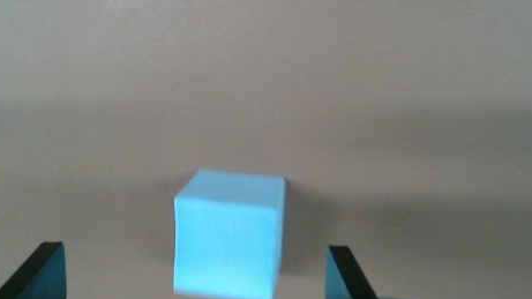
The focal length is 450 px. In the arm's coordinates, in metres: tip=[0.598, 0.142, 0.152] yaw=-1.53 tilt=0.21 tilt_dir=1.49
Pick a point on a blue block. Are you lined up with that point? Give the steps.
Blue block: pixel (227, 212)
Going straight down, the gripper lands at: (258, 157)
Offset right in the picture ≈ -0.009 m
Offset up in the picture ≈ -0.019 m
Picture right, in the arm's axes = (cos(yaw), sin(yaw)) = (cos(-1.53), sin(-1.53)) = (0.041, -0.999)
Picture up, in the arm's axes = (-sin(yaw), cos(yaw)) = (0.999, 0.041)
Move = offset right * picture right + offset up * picture up = -0.009 * (0.041, -0.999) + (-0.019) * (0.999, 0.041) = (-0.019, 0.008) m
Target = tip + move = (0.598, 0.142) + (-0.019, 0.008) = (0.579, 0.150) m
Distance to move = sqrt((-0.019)^2 + 0.008^2) = 0.021 m
Lined up (within 0.02 m)? 0.021 >= 0.02, so no
